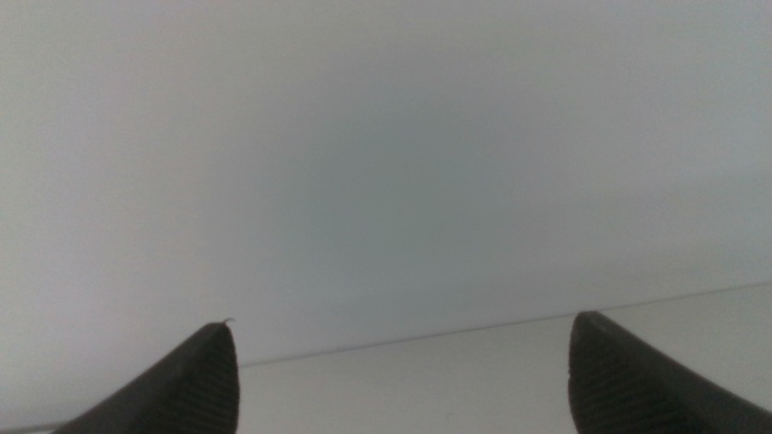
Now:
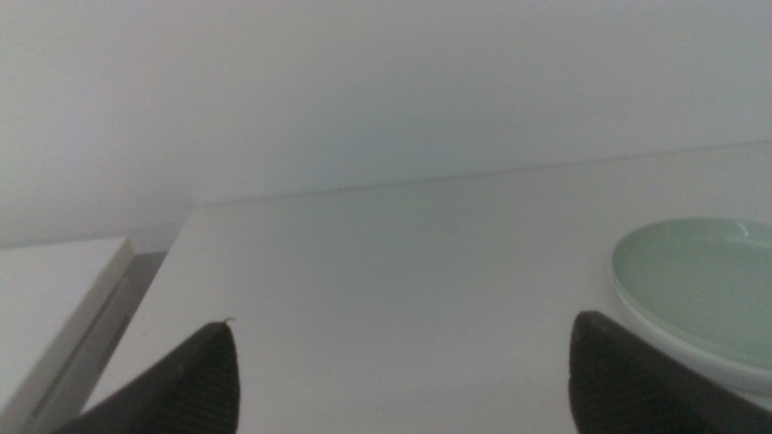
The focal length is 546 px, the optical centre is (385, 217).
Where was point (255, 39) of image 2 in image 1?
[260, 250]
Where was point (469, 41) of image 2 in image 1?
[457, 235]
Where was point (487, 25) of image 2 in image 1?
[473, 222]
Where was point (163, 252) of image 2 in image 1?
hidden
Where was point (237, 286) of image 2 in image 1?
out of view
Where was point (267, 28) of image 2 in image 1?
[271, 241]
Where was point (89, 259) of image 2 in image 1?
out of view
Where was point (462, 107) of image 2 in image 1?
[453, 284]
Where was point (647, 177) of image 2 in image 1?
hidden
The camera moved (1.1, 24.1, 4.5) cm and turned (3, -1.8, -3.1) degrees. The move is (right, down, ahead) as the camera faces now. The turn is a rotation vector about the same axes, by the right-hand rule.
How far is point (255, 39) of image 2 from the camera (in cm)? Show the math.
In image 1: (260, 250)
Lens distortion: small
With the camera's turn undone = (260, 250) rotated by (-3, 1.8, 3.1) degrees = (275, 272)
Parallax in y = 272 - 39 = 233 px
Pixels from centre = 272 - 217 = 55 px
Depth = (focal length * move down - pixels from centre * move ahead) / parallax = (546 * 24.1 - 55 * 4.5) / 233 = (13158.6 - 247.5) / 233 = 12911.1 / 233 = 55.4 cm
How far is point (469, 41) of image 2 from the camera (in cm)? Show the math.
In image 1: (457, 235)
Lens distortion: small
With the camera's turn undone = (457, 235) rotated by (-3, 1.8, 3.1) degrees = (473, 268)
Parallax in y = 268 - 41 = 227 px
Pixels from centre = 268 - 217 = 51 px
Depth = (focal length * move down - pixels from centre * move ahead) / parallax = (546 * 24.1 - 51 * 4.5) / 227 = (13158.6 - 229.5) / 227 = 12929.1 / 227 = 57.0 cm
